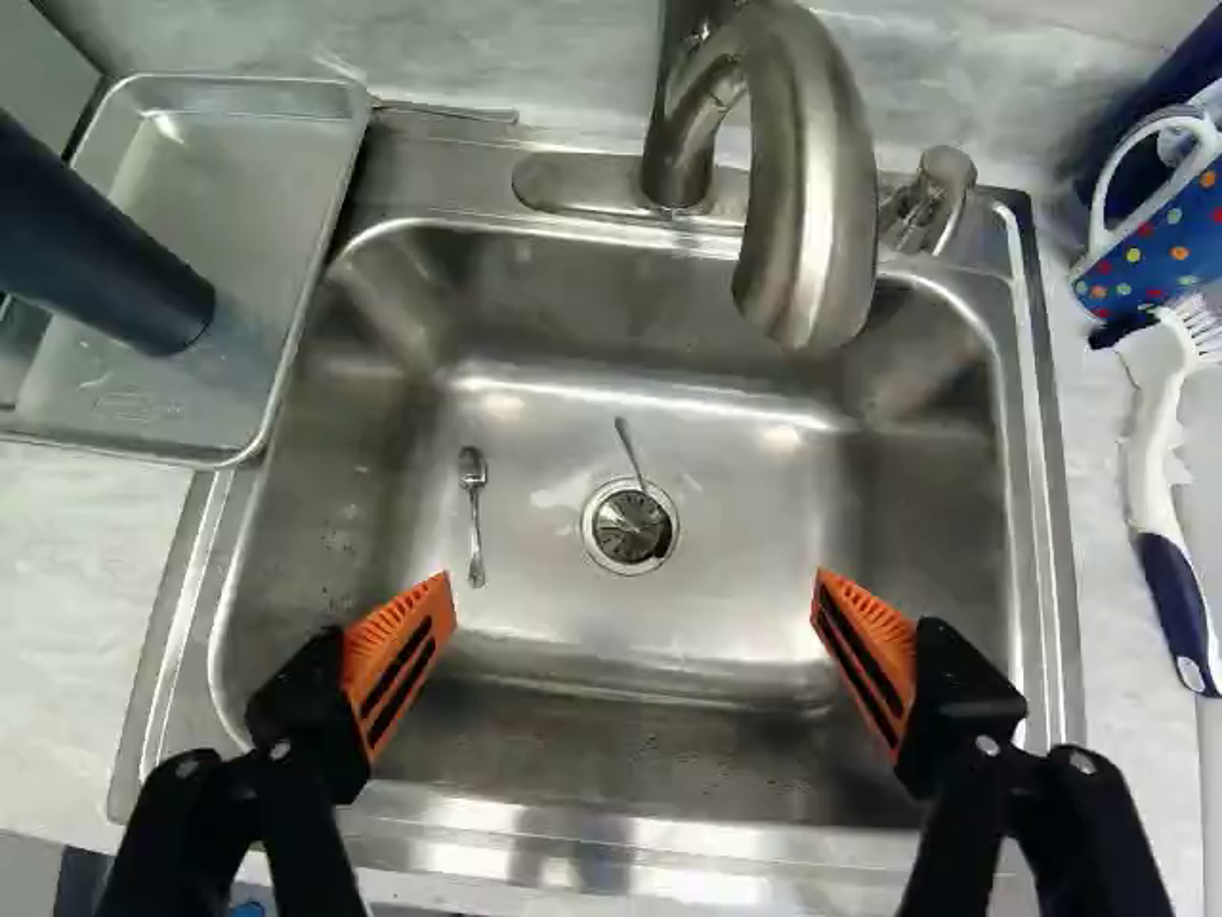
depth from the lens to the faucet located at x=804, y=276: 15.5 centimeters
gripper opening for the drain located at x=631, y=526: 10.9 centimeters
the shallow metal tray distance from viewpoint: 36.9 centimeters
